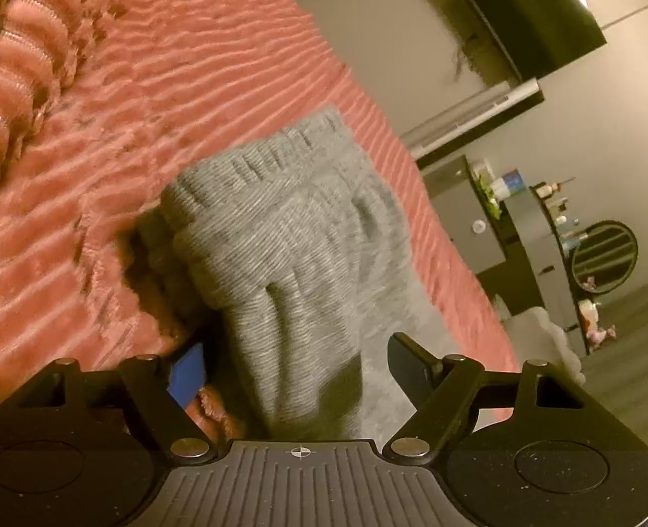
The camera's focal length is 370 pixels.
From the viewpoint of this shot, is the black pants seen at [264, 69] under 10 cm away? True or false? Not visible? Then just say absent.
absent

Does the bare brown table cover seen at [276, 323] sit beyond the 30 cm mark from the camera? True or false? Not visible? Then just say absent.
absent

Give a pixel on the pants, and its distance along the optical axis in cm. Not visible? Then just say absent.
[279, 239], 14.3 cm

